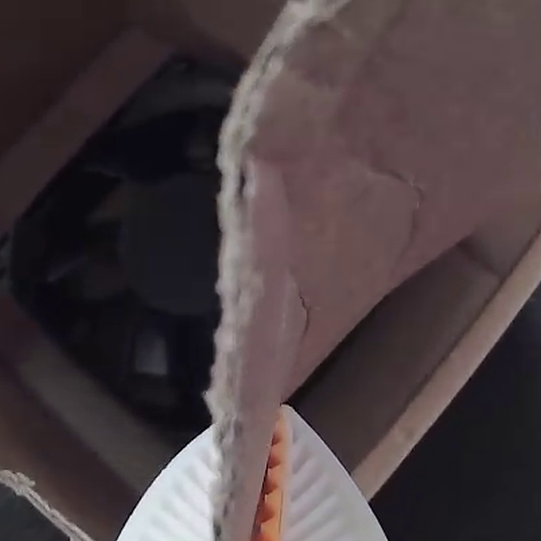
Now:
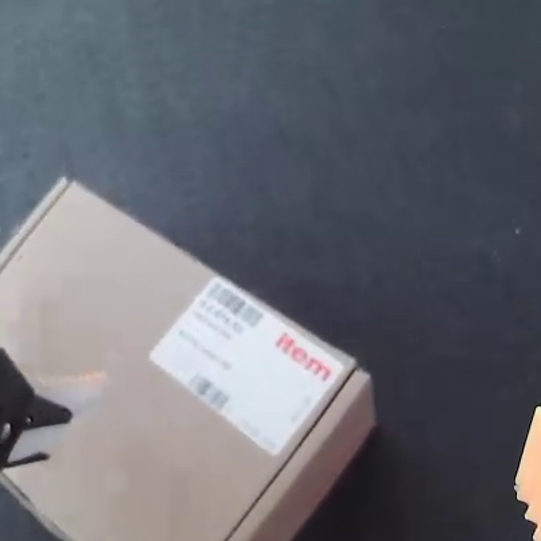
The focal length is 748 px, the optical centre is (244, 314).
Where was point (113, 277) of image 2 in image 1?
out of view
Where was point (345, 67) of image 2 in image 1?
out of view
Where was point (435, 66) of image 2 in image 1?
out of view
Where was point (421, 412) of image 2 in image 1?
out of view
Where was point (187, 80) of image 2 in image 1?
out of view
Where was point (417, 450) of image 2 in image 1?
out of view
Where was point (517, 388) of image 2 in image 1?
out of view
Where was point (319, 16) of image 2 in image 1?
out of view
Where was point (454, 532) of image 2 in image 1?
out of view
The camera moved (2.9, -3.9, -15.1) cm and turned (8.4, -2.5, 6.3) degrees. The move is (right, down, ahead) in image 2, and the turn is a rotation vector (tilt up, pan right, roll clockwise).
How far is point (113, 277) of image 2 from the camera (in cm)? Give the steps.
Same point in image 1: out of view, so can't triangulate
Depth by eye ≈ 31.6 cm
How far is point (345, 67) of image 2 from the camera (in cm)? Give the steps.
Same point in image 1: out of view, so can't triangulate
Depth by eye ≈ 45.4 cm
